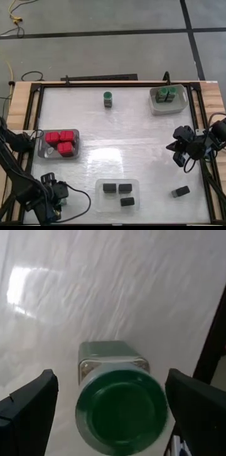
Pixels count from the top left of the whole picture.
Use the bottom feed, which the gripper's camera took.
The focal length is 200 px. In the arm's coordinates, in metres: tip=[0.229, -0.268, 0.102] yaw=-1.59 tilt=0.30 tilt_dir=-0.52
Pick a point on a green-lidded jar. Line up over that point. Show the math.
Green-lidded jar: at (118, 400)
Going straight down, the gripper lands at: (111, 380)
Offset right in the picture ≈ -0.001 m
Offset up in the picture ≈ -0.005 m
Picture right, in the arm's axes = (cos(yaw), sin(yaw)) = (cos(-1.59), sin(-1.59)) = (-0.019, -1.000)
Picture up, in the arm's axes = (-sin(yaw), cos(yaw)) = (1.000, -0.019)
Move = offset right × picture right + offset up × picture up = -0.001 × (-0.019, -1.000) + (-0.005) × (1.000, -0.019) = (-0.005, 0.001) m
Goal = tip + move = (0.229, -0.268) + (-0.005, 0.001) = (0.224, -0.267) m
Length of the move = √((-0.005)² + 0.001²) = 0.005 m
Lined up before the move (within 0.02 m)? 0.005 < 0.02, so yes
